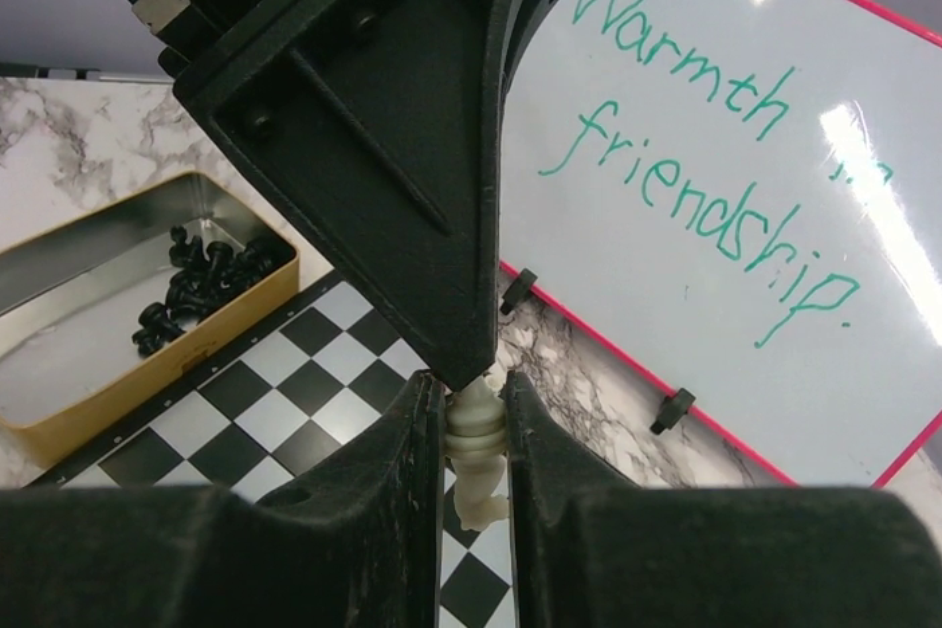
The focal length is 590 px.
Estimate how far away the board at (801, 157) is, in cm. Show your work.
Actual span ≈ 29.1 cm
Edges: (639, 366), (903, 26)
Span in the image = sqrt((903 - 639)^2 + (366 - 26)^2) = 430 px
Depth = focal length * actual span / span in the image = 590 * 29.1 / 430 = 39.9 cm
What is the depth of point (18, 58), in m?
0.542
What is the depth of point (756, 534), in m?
0.032
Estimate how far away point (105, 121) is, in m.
0.497
